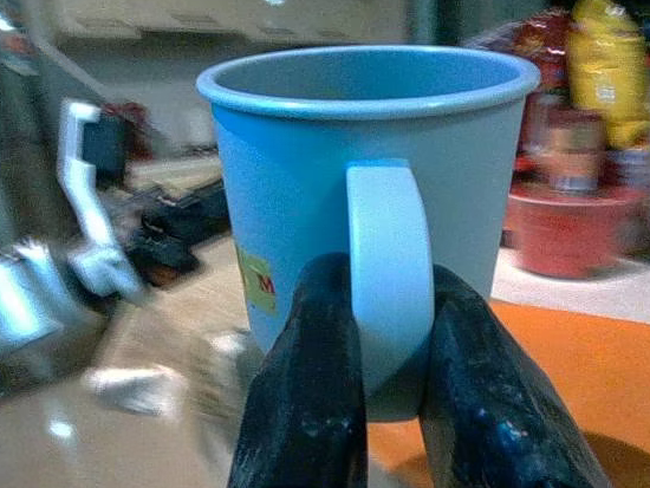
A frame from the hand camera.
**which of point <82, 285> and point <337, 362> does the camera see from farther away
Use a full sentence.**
Checking point <82, 285> against point <337, 362>, the farther from the camera turns out to be point <82, 285>.

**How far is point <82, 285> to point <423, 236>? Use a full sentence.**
Going straight from point <82, 285> to point <423, 236> covers 26.2cm.

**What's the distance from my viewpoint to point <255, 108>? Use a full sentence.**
Point <255, 108> sits 9.6cm from the camera.

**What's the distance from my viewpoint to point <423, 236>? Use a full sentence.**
By my estimate, point <423, 236> is 7.6cm from the camera.

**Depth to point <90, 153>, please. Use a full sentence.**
Point <90, 153> appears at a camera distance of 28.0cm.

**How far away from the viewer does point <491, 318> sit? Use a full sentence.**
The depth of point <491, 318> is 7.2cm.

